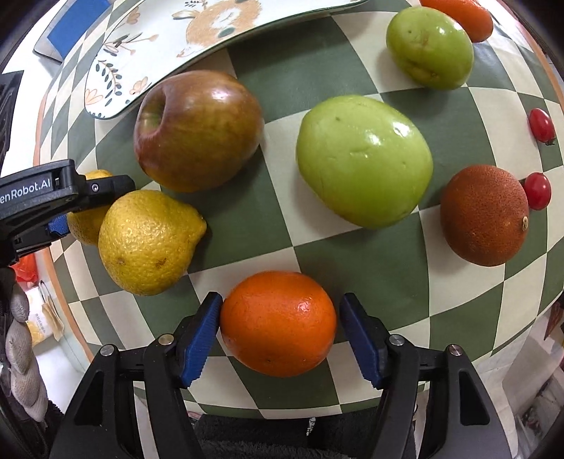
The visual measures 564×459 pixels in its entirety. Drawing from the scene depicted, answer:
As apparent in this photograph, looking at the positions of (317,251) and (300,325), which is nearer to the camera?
(300,325)

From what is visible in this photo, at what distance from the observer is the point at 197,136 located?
0.07m

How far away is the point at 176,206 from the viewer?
0.10 meters

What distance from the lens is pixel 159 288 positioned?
9.2cm

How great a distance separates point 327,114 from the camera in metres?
0.07

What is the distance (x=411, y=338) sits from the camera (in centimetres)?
11.4

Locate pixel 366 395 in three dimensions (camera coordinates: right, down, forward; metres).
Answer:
(0.068, 0.123, 0.130)

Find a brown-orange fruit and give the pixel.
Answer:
(484, 215)

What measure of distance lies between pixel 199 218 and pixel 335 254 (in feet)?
0.25

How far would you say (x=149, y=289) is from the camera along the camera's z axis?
0.290ft

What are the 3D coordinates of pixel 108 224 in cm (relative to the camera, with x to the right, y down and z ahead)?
(-7.8, -0.7, 7.6)

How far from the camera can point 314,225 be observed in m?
0.11

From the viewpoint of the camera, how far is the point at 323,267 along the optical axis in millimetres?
116

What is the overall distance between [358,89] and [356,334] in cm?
12.2

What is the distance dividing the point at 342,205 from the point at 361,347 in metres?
0.06

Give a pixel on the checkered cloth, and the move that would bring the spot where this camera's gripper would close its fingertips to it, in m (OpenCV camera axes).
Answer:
[369,268], offset (0.048, -0.021, -0.019)

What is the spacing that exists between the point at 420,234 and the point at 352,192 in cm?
6.1

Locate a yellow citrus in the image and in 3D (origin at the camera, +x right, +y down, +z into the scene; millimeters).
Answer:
(148,242), at (-57, 1, 81)

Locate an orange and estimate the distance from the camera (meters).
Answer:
(278,322), 0.086 meters

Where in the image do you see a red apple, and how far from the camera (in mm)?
(197, 130), 69 mm

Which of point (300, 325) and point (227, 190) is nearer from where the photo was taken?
point (300, 325)

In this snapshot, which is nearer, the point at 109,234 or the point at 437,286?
the point at 109,234
